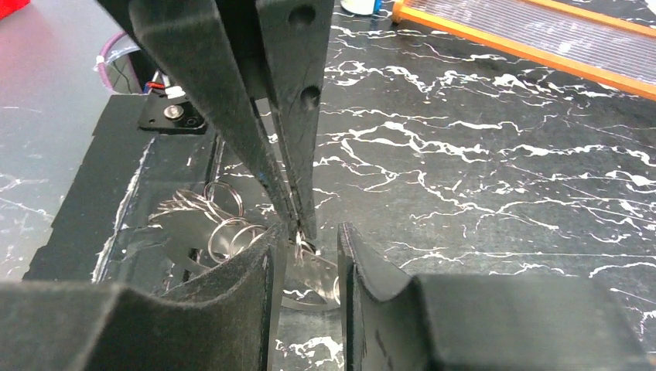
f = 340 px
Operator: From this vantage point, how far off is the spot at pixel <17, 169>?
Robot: The spot at pixel <17, 169> sits 31.0 centimeters from the camera.
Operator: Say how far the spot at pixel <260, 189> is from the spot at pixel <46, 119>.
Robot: Going straight from the spot at pixel <260, 189> to the spot at pixel <46, 119> covers 24.6 centimeters.
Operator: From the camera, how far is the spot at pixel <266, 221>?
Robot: The camera is separated from the spot at pixel <266, 221> by 29.8 centimeters.
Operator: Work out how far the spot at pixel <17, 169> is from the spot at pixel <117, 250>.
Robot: As the crow flies, the spot at pixel <17, 169> to the spot at pixel <117, 250> is 14.0 centimeters.
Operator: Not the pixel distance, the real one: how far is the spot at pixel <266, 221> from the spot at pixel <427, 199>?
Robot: The distance of the spot at pixel <266, 221> from the spot at pixel <427, 199> is about 15.4 centimeters.
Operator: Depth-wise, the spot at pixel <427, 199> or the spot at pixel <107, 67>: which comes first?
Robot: Comparing the spot at pixel <427, 199> and the spot at pixel <107, 67>, the smaller distance from the camera belongs to the spot at pixel <427, 199>.
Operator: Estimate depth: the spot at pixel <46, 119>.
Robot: The distance between the camera and the spot at pixel <46, 119> comes out to 34.9 centimeters.
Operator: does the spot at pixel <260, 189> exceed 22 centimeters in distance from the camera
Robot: Yes.
